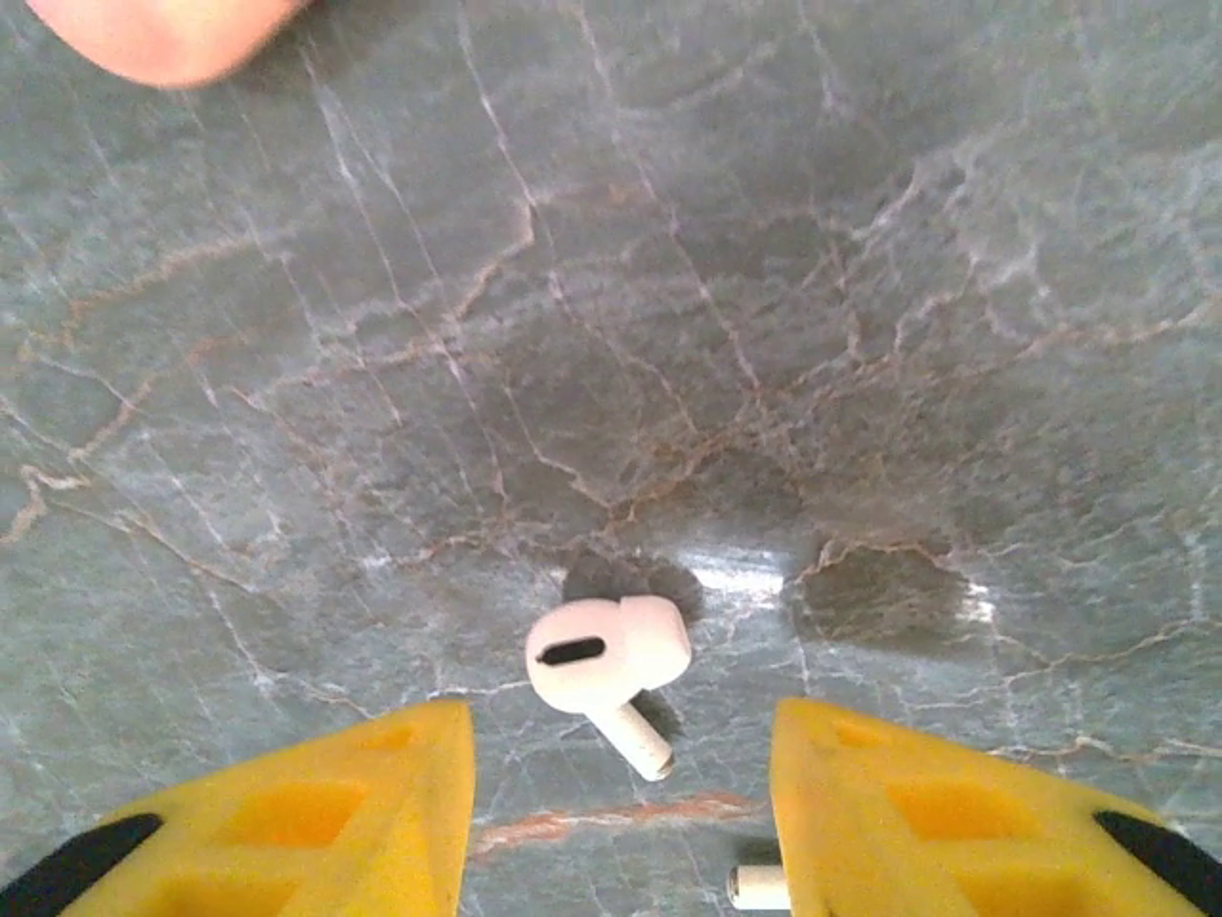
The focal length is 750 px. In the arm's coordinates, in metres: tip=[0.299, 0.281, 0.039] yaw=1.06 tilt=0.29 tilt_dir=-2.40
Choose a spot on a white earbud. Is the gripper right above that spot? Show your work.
White earbud: at (596, 650)
Going straight down, the gripper lands at: (642, 681)
Error right in the image ≈ -0.007 m
Error up in the image ≈ 0.004 m
Image right, in the arm's axes = (cos(yaw), sin(yaw)) = (cos(1.06), sin(1.06)) = (0.489, 0.872)
Image up, in the arm's axes = (-sin(yaw), cos(yaw)) = (-0.872, 0.489)
Move = error right · image right + error up · image up = -0.007 · (0.489, 0.872) + 0.004 · (-0.872, 0.489) = (-0.007, -0.004) m
New position = tip + move = (0.299, 0.281) + (-0.007, -0.004) = (0.292, 0.277) m
Distance to move = √((-0.007)² + (-0.004)²) = 0.008 m
Lined up (within 0.02 m)? 0.008 < 0.02, so yes
